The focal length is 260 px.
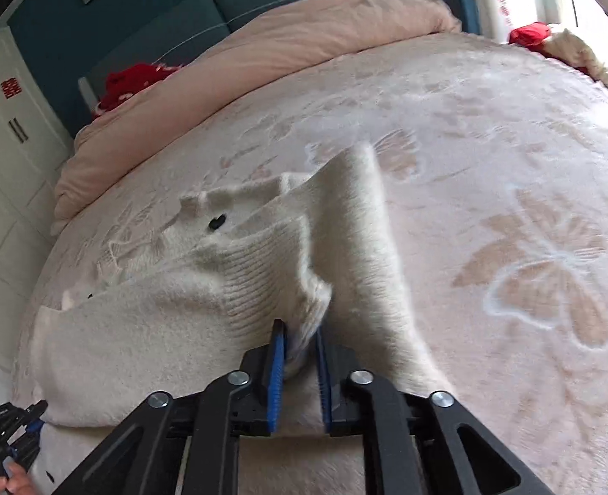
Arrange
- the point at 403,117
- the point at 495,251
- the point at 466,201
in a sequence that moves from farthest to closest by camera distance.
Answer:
1. the point at 403,117
2. the point at 466,201
3. the point at 495,251

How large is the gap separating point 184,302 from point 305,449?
134 millimetres

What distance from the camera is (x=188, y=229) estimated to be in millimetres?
243

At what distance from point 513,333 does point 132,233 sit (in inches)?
16.04

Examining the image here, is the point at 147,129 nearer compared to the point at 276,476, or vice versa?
the point at 276,476

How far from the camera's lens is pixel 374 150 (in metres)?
0.23

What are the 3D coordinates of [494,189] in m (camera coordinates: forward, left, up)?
(0.155, -0.144, 0.046)

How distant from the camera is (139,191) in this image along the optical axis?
15.78 inches

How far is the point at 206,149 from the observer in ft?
1.27

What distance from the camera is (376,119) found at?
0.878 feet

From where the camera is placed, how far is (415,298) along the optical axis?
0.427 feet

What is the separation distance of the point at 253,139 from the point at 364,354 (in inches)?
12.75

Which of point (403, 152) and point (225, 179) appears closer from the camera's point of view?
point (403, 152)

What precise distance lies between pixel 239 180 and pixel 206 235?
0.265 feet

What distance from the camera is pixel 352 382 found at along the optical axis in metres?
0.07

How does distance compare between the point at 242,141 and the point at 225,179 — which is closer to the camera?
the point at 225,179

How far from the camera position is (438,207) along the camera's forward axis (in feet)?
0.53

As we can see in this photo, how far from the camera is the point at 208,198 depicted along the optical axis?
0.26m

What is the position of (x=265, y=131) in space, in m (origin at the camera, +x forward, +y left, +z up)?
(0.341, 0.053, 0.165)

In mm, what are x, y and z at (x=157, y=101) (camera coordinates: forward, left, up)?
(539, 392, 402)

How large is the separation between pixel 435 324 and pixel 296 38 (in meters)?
0.79

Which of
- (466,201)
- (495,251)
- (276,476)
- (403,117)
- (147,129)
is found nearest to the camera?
(276,476)

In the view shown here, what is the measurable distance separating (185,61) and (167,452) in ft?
5.09
